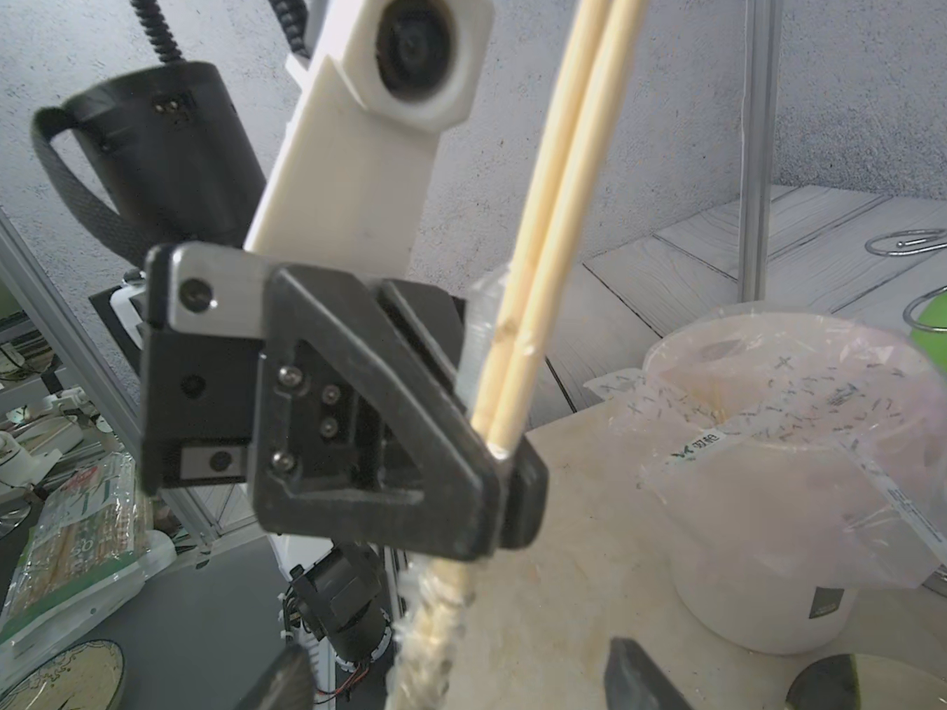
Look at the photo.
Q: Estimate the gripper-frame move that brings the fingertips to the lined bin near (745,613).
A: The TCP reaches the lined bin near (745,613) after a tool-frame translation of 0.245 m right, 0.264 m down and 0.224 m forward.
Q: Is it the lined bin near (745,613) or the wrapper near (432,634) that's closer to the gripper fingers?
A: Of the lined bin near (745,613) and the wrapper near (432,634), the manipulator's fingertips sit nearer to the wrapper.
